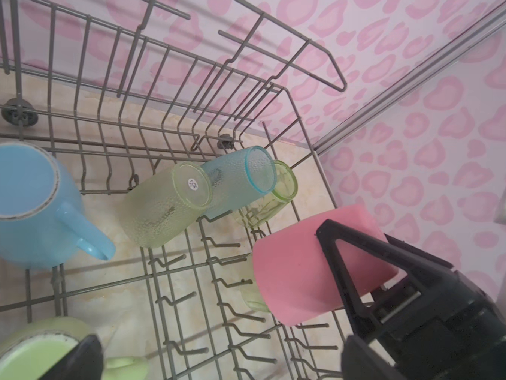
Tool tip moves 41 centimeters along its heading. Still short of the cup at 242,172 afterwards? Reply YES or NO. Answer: NO
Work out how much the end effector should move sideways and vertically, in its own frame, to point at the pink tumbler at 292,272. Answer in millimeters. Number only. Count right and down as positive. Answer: (63, 51)
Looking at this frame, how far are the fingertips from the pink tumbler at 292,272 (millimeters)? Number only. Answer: 129
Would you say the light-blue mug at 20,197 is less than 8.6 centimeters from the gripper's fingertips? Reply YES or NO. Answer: NO
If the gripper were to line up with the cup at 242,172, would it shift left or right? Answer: right
